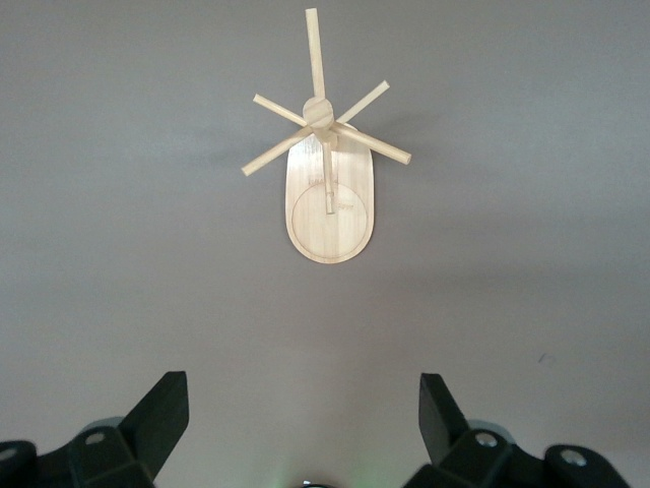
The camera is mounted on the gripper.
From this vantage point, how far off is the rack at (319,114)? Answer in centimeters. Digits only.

32.0

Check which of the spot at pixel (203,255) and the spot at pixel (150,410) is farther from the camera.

spot at pixel (203,255)

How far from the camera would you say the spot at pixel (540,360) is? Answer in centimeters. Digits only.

65.8

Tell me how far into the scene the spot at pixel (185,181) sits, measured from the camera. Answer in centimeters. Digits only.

63.0

